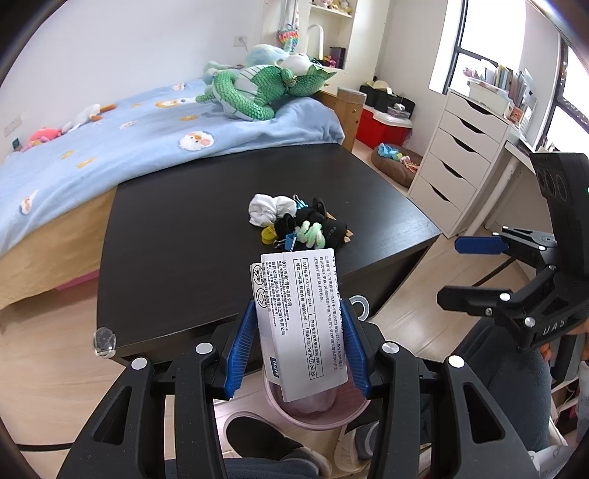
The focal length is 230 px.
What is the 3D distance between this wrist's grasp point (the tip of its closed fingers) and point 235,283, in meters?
0.15

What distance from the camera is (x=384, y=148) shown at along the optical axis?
1321 mm

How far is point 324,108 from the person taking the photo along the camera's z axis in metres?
0.57

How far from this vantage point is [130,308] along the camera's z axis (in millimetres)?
218

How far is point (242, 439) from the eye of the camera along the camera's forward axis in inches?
14.14

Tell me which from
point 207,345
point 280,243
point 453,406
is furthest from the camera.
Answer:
point 280,243

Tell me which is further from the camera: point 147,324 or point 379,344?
point 147,324

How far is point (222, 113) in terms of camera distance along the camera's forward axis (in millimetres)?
656

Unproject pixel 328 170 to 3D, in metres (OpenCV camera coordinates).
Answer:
(0.068, -0.174, 0.476)

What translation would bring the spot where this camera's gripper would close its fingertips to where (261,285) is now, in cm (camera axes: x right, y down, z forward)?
(-1.4, -2.0, -3.9)

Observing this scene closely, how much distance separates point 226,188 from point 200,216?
0.269 ft

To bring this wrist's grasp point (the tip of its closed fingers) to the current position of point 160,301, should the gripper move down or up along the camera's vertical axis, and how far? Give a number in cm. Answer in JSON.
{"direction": "down", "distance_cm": 2.7}

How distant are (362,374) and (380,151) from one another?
1531 mm

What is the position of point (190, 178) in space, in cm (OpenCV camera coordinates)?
(-21.4, -14.2, 40.4)

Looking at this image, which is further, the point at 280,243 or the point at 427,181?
the point at 427,181

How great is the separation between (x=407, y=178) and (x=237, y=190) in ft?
3.84

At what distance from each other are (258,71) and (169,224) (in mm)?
494

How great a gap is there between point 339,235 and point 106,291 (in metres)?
0.33

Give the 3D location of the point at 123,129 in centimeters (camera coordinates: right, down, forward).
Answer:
(-64.8, -44.8, 56.9)

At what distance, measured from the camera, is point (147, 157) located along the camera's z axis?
398mm

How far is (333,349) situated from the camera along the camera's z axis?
9.3 cm

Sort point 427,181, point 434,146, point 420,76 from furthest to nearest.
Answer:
point 420,76, point 427,181, point 434,146

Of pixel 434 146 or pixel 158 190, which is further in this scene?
pixel 434 146

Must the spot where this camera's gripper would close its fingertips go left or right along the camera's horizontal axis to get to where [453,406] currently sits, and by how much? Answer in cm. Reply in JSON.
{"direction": "right", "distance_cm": 4.6}

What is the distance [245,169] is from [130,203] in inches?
9.76

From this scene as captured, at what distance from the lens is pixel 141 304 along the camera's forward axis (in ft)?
0.73

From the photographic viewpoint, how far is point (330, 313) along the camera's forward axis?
9.5 centimetres
